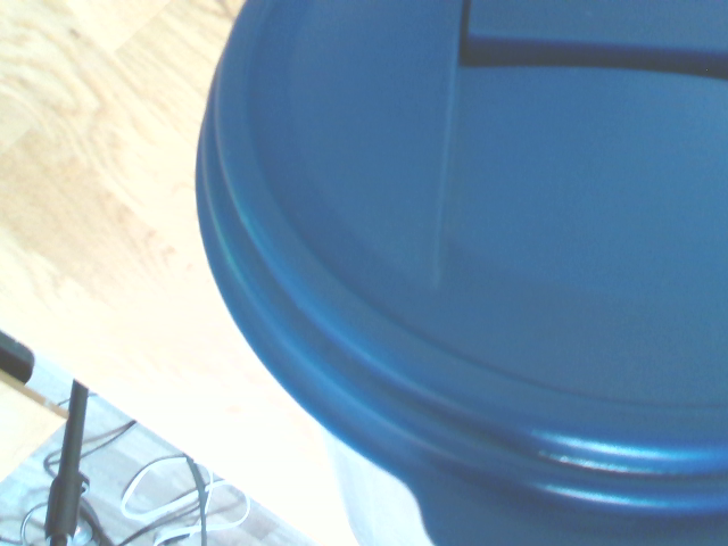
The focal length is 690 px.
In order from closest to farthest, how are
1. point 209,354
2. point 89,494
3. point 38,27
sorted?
point 38,27 → point 209,354 → point 89,494

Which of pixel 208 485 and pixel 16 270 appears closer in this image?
pixel 16 270

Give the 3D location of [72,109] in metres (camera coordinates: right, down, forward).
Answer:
(-0.145, -0.078, 0.344)

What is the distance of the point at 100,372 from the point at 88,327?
0.034 meters

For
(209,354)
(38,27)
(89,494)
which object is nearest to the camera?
(38,27)

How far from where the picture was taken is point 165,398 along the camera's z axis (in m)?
0.445

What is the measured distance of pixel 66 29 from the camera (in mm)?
325

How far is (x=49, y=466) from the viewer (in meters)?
1.455

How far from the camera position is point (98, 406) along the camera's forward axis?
1355 millimetres

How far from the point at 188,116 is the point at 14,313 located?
5.96 inches

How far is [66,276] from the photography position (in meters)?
0.388

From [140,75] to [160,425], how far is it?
0.231 metres

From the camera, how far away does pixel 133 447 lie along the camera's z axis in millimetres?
1425

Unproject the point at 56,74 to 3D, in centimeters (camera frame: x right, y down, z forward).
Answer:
(-14.8, -9.2, 33.4)

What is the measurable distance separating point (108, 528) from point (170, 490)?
16.6 centimetres

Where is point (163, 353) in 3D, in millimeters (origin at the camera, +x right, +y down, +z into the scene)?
(-125, 53, 428)

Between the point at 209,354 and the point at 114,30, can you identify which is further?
the point at 209,354

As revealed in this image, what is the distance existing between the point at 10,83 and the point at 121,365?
0.578 feet

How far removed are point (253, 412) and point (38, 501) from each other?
127.9cm

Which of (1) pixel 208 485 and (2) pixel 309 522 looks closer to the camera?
(2) pixel 309 522

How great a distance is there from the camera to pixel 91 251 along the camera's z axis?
384 millimetres

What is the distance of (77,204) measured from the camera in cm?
36.9

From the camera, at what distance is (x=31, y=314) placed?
0.393 m
